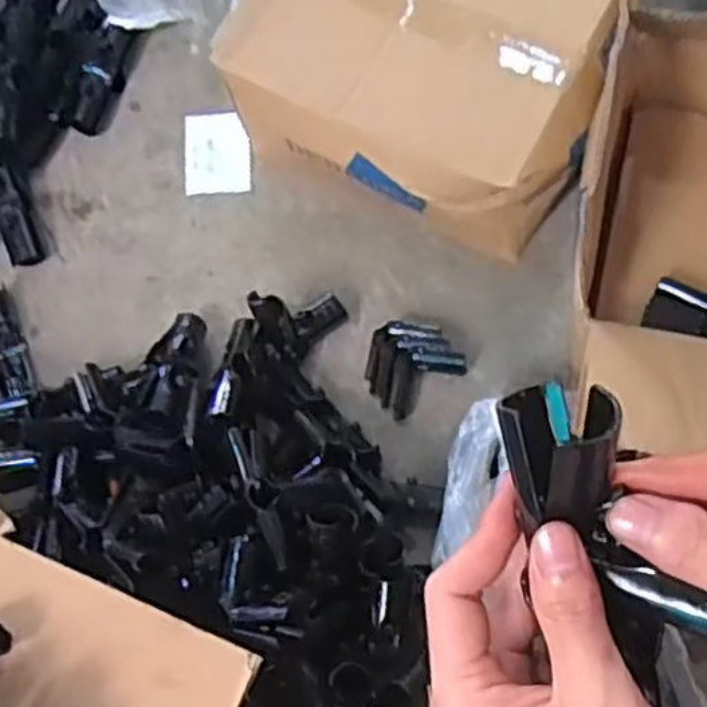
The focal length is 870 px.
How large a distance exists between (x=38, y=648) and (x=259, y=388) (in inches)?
11.72

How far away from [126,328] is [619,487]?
2.386 feet

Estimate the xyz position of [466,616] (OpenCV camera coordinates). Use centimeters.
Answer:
(3.8, 8.9, 28.5)

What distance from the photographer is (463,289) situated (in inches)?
35.60

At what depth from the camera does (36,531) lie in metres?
0.76

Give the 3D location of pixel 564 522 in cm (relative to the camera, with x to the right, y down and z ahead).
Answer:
(6.9, 5.4, 27.4)

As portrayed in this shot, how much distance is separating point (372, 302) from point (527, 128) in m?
0.22

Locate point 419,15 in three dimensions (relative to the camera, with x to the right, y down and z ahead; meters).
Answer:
(0.073, -0.306, 0.917)

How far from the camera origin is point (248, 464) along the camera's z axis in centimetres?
75.1

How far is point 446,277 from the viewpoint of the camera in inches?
35.94

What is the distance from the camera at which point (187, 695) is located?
62.6 cm

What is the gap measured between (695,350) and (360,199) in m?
0.41

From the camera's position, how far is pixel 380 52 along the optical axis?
2.949 feet

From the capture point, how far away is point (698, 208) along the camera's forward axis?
0.83 meters

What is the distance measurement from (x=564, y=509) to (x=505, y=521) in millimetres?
23

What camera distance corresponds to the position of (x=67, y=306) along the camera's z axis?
3.177 feet

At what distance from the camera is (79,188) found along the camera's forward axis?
1.03 m

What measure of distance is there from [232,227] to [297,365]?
179mm
